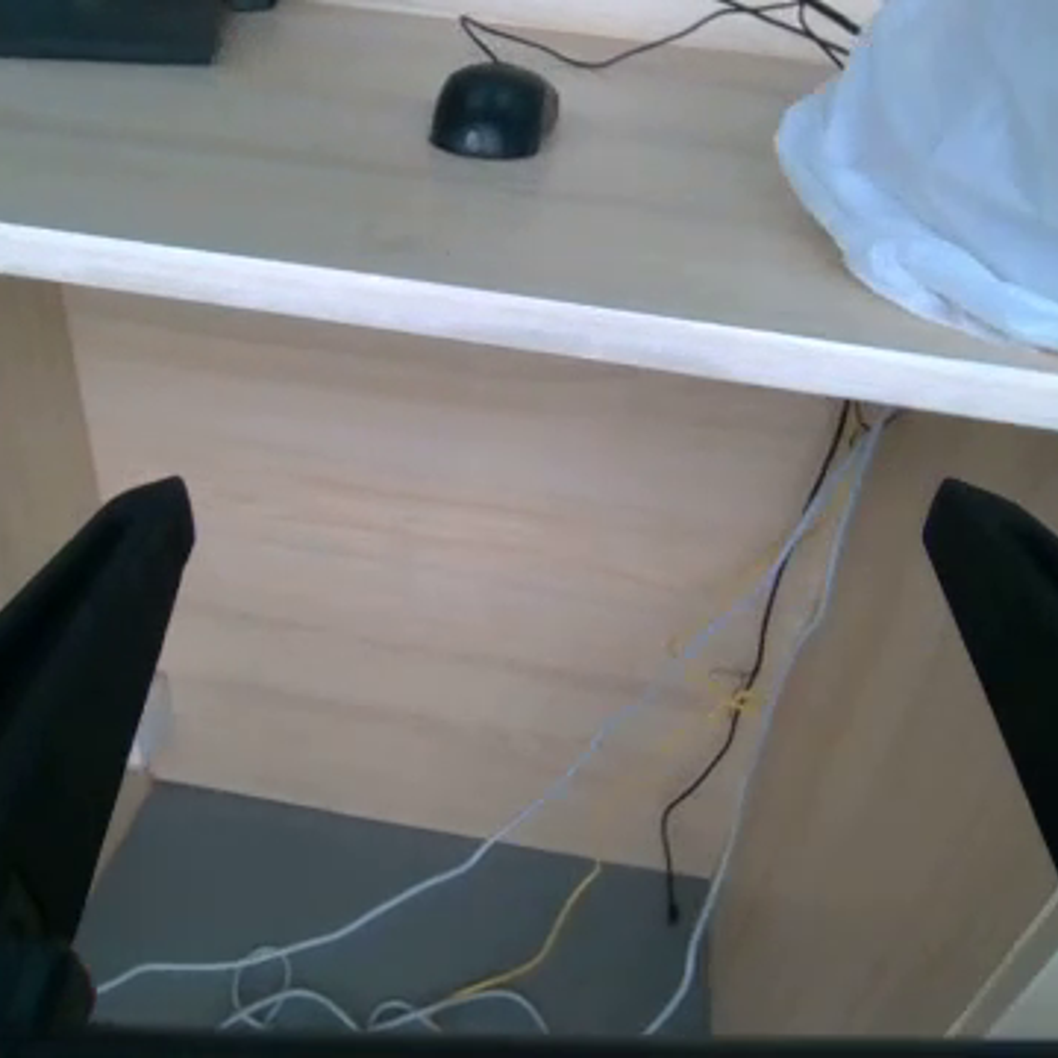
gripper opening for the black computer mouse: 2 in
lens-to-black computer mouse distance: 16 in
